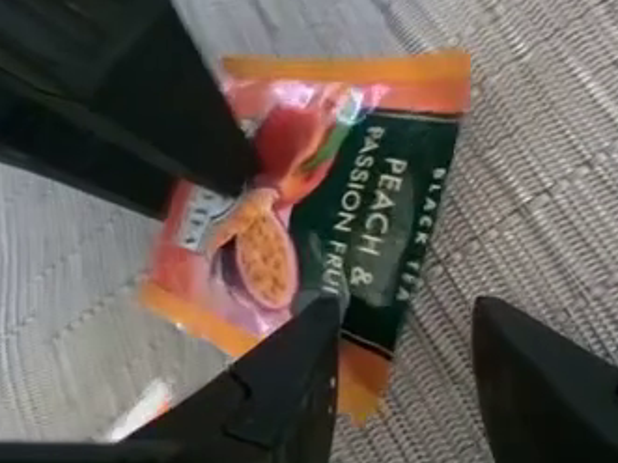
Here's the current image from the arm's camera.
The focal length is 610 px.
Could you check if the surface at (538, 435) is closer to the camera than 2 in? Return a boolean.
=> false
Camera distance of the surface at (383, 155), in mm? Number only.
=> 114
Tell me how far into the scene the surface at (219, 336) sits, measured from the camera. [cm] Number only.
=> 13.1
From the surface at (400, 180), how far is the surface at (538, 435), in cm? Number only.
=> 5.1
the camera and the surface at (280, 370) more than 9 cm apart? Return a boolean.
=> false
